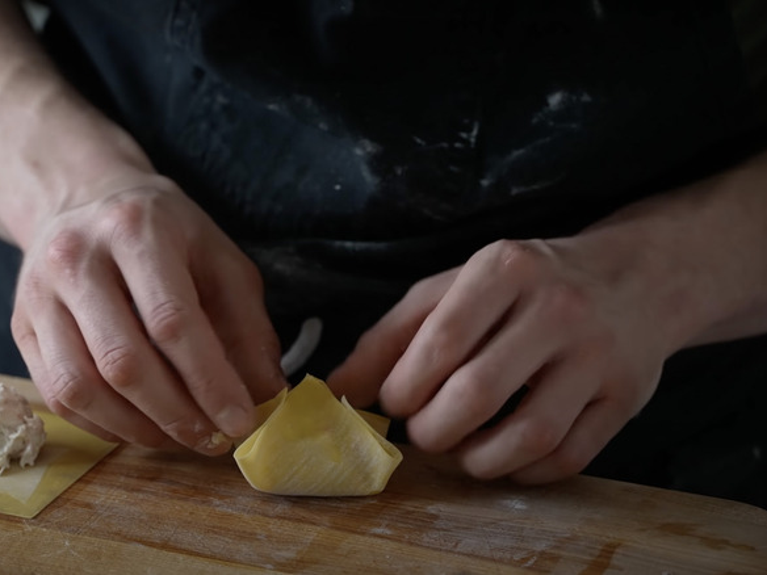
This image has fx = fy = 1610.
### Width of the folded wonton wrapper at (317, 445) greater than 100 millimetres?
No.

